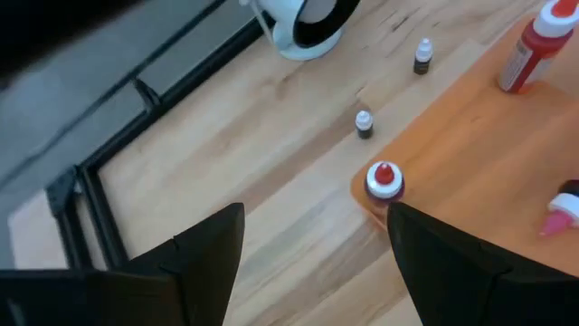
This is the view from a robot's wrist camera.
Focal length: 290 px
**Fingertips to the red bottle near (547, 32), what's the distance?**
28.0 centimetres.

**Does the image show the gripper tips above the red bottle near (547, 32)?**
No.

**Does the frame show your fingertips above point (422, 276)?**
Yes.

